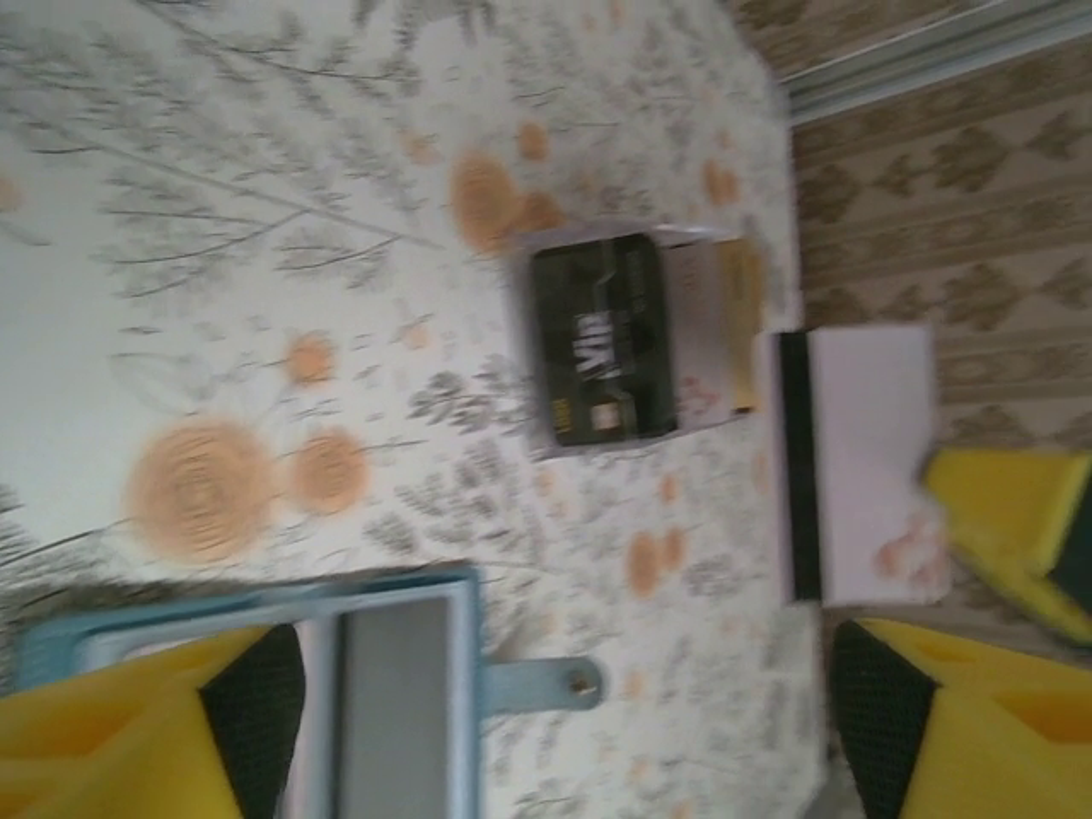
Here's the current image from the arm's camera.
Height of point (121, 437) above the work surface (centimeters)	0
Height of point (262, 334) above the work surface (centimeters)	0
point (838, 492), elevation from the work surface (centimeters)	14
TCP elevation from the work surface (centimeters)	14
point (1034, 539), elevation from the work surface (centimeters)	19
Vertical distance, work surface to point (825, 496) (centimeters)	14
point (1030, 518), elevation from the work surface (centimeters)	19
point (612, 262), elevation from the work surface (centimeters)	4
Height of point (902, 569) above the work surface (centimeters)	16
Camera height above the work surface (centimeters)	19
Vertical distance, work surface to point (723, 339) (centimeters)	7
